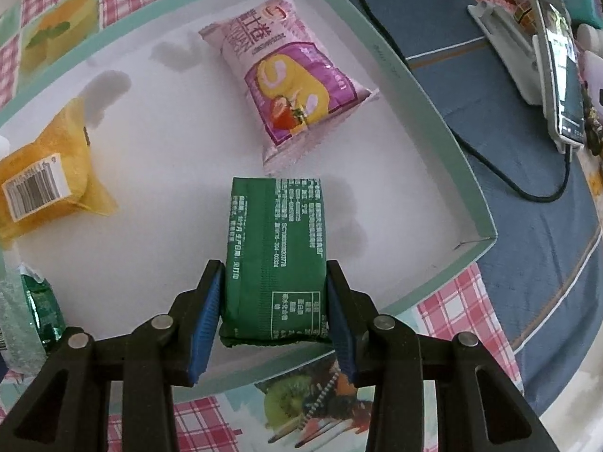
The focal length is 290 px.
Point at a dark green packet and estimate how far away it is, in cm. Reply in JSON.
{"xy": [276, 268], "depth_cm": 10.8}
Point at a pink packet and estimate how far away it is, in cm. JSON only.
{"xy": [301, 97], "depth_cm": 12.8}
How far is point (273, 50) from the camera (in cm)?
13.2
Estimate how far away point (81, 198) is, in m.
0.133
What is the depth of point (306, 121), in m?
0.132
